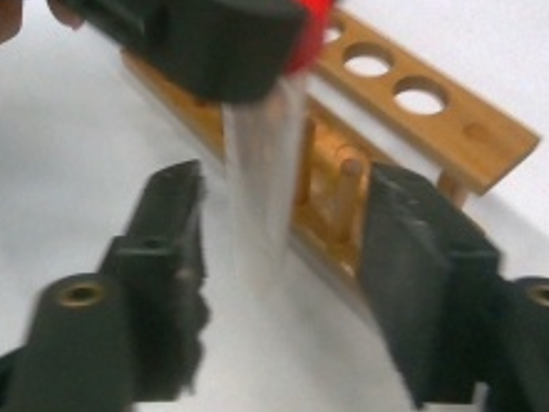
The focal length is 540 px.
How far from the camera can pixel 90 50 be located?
14.53 inches

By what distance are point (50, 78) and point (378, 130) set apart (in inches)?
8.67

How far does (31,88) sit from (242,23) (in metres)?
0.324

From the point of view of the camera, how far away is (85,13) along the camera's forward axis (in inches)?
3.16

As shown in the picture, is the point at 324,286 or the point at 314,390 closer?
the point at 314,390

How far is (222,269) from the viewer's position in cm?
27.7

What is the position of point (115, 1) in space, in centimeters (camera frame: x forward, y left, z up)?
(7.7, 2.4, 3.1)

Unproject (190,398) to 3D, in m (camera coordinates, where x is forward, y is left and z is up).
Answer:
(0.242, 0.038, -0.086)

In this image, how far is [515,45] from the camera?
37.2 centimetres

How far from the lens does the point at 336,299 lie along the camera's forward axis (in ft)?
0.885

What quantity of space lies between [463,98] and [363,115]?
11.8cm

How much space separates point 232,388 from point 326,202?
0.102 metres

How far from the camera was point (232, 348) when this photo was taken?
25.5 centimetres

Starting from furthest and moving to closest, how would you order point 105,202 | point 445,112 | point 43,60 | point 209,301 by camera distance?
1. point 43,60
2. point 105,202
3. point 209,301
4. point 445,112

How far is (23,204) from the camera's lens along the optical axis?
0.972 ft

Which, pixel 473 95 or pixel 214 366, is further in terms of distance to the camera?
pixel 214 366

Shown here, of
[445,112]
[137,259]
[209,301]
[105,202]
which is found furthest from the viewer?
[105,202]

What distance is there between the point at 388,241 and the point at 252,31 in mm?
42

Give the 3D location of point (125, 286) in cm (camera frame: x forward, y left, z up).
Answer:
(7.5, 2.1, -1.1)

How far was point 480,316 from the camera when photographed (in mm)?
78

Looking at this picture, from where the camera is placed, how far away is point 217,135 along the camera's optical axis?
30.6cm

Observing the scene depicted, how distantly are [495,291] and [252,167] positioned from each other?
0.056m

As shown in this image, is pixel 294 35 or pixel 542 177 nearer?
pixel 294 35
